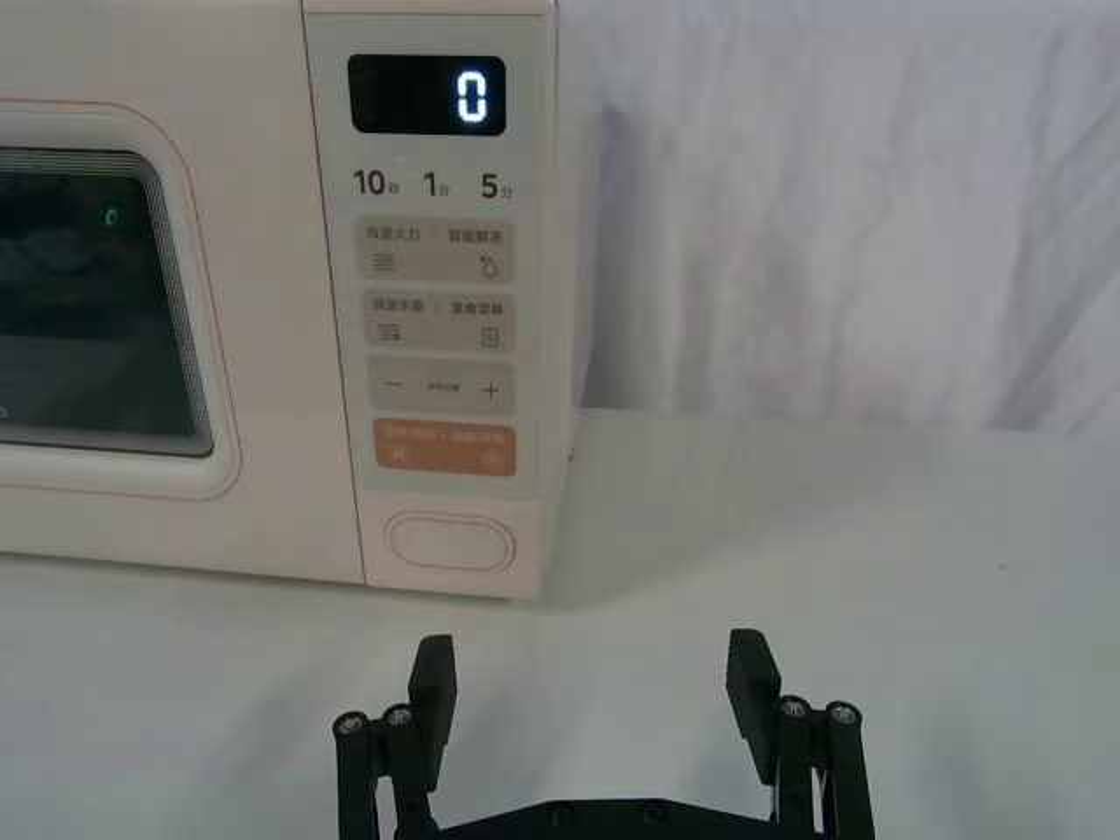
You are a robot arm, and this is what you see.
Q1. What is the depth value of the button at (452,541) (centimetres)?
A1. Its depth is about 30 cm.

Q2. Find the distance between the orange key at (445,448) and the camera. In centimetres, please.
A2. Looks like 28 cm.

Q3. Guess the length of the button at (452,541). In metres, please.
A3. About 0.06 m, I think.

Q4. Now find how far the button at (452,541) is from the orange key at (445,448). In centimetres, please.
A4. Just about 5 cm.

